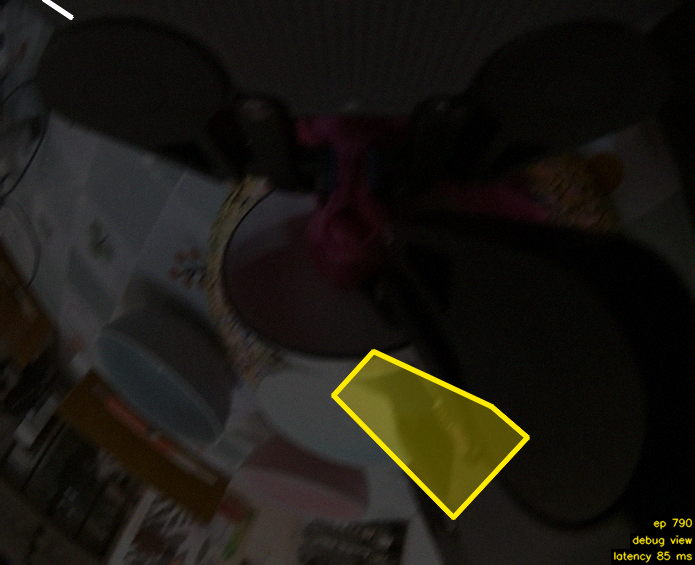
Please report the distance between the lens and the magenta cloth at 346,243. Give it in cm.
11.4 centimeters

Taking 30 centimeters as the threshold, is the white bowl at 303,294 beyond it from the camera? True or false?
False

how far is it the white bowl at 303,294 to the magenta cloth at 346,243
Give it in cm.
3.6 centimeters

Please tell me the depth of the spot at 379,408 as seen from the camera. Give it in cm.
24.6 centimeters

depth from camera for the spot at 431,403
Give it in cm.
11.8 centimeters

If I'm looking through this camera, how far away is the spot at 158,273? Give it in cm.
26.4 centimeters

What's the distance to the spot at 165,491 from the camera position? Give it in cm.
50.2 centimeters

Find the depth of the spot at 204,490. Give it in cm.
55.5 centimeters

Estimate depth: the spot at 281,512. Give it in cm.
205.2 centimeters

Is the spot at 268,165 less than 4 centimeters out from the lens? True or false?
False

